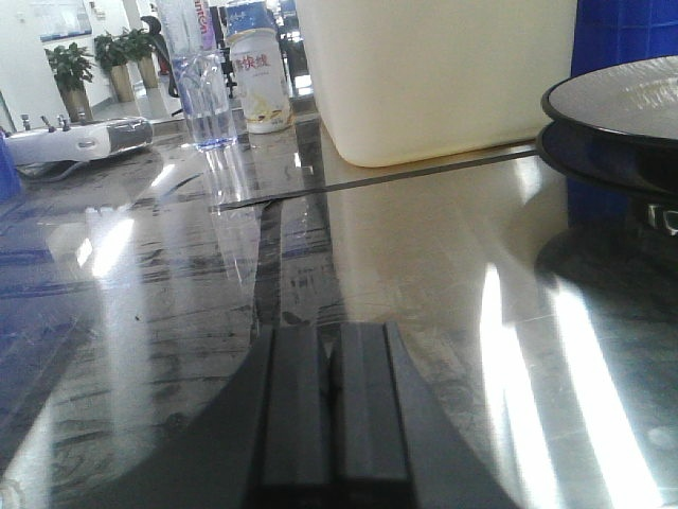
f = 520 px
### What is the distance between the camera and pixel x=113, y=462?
8.3 inches

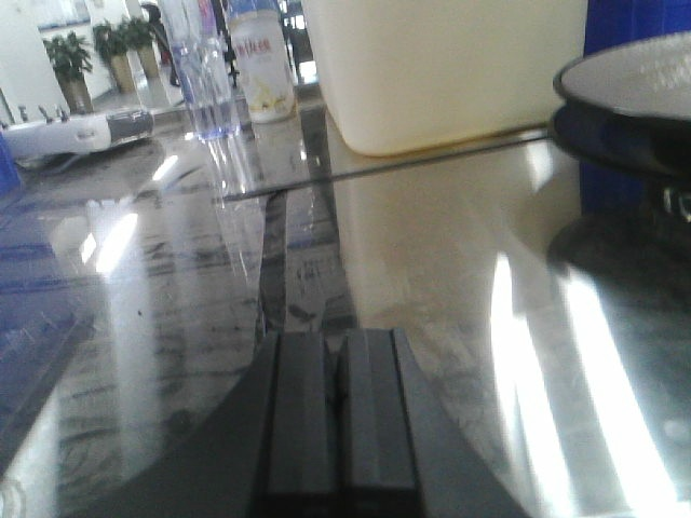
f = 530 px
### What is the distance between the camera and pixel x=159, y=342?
11.0 inches

